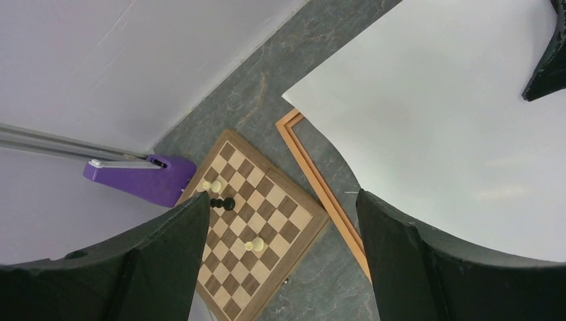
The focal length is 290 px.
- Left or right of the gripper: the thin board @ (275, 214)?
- left
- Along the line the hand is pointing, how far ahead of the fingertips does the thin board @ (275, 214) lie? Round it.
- 18 centimeters
